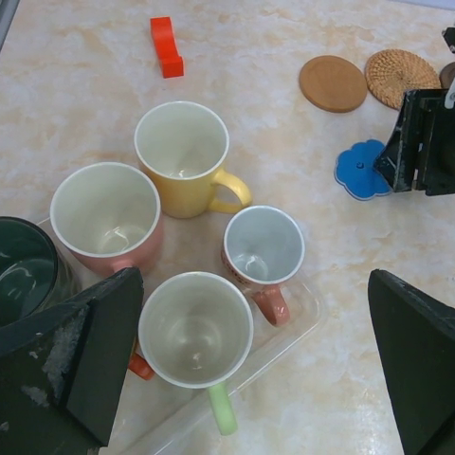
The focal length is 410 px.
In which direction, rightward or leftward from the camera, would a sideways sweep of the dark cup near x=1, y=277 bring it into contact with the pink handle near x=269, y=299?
Rightward
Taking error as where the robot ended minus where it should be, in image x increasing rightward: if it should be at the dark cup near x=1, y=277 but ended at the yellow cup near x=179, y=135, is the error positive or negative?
Positive
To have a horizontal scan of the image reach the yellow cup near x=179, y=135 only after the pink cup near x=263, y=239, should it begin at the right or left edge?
Right
